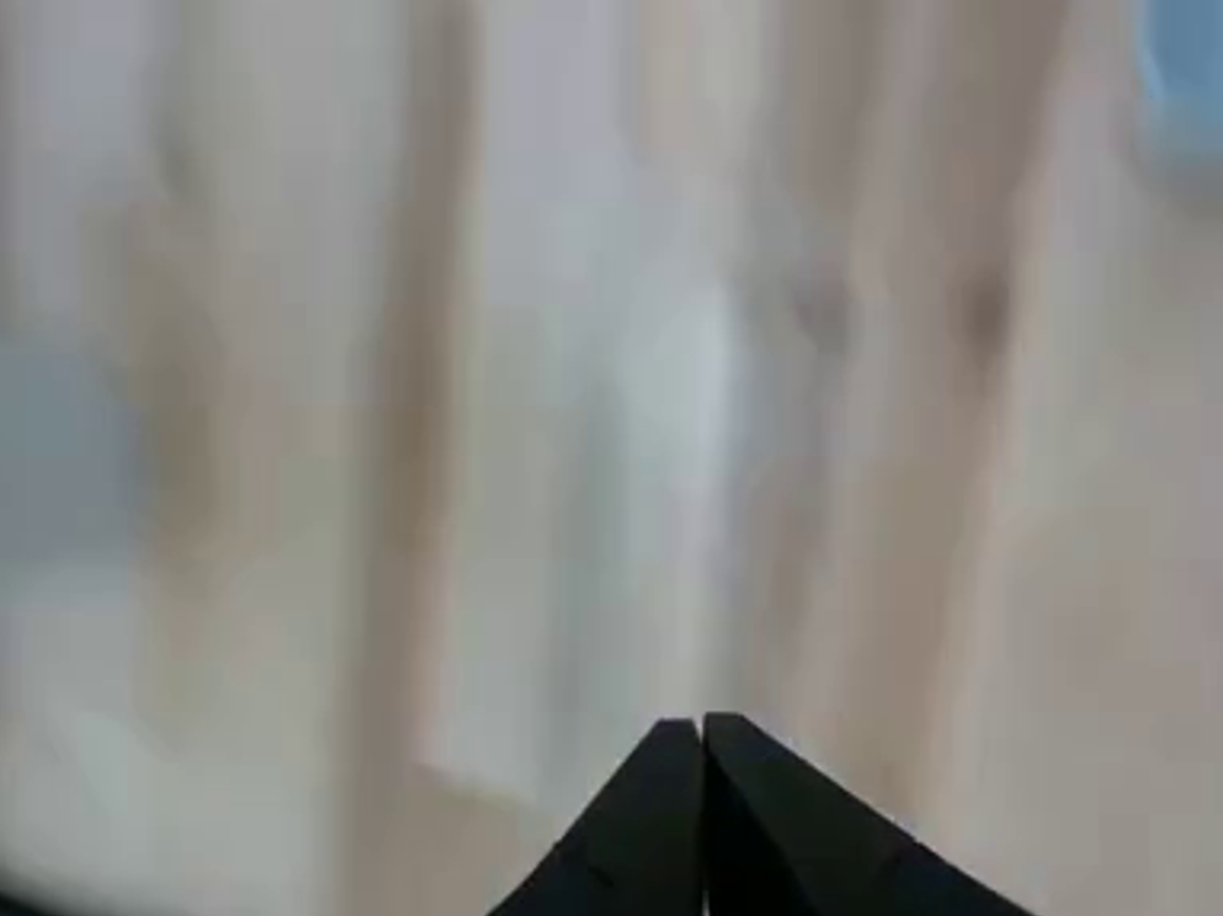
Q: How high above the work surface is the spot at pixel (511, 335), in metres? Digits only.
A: 0.000
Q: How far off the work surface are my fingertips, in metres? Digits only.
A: 0.221
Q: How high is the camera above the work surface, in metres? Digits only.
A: 0.325
